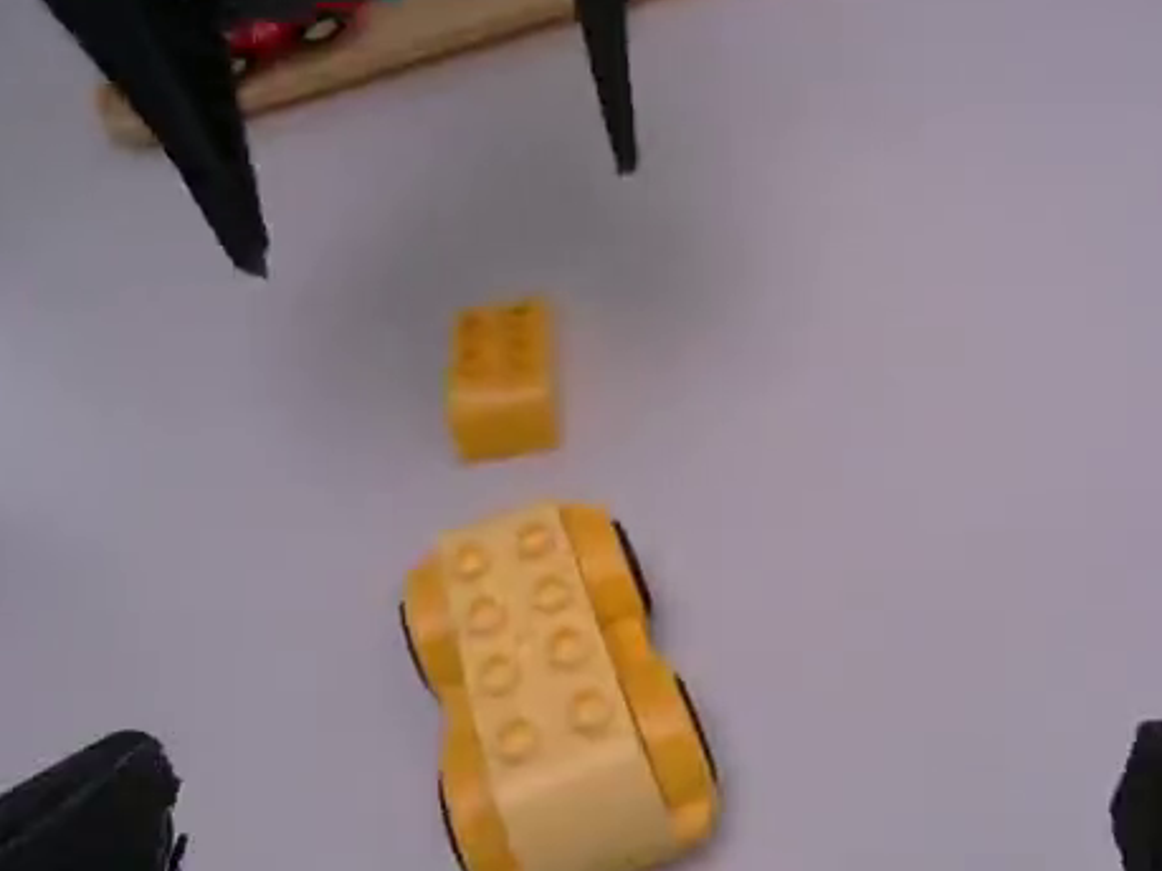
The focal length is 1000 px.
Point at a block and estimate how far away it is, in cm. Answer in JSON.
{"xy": [502, 363], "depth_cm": 30.9}
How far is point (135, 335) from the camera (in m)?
0.38
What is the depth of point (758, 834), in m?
0.23
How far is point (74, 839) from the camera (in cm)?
7.9
